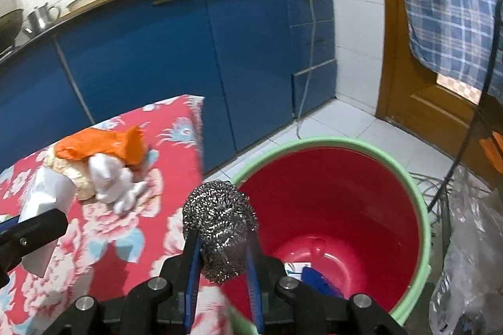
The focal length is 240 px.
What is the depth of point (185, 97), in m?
0.418
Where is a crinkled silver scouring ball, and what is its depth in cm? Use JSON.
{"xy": [219, 226], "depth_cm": 11.7}
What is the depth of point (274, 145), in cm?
112.1
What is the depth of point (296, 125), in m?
1.204
